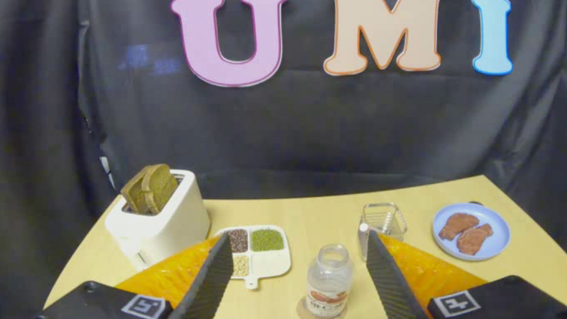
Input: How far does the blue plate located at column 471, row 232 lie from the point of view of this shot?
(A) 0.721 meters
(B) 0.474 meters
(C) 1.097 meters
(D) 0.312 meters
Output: B
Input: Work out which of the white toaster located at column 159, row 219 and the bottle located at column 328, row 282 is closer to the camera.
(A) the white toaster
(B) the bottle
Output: B
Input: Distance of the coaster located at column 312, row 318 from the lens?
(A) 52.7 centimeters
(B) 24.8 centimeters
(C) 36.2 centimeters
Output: C
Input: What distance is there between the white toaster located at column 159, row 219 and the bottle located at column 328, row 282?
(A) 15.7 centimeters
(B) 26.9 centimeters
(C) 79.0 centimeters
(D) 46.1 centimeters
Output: B
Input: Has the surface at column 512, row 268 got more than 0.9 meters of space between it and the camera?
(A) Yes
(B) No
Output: B
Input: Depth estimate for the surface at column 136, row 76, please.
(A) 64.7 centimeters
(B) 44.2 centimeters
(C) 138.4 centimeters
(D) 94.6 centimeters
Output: A
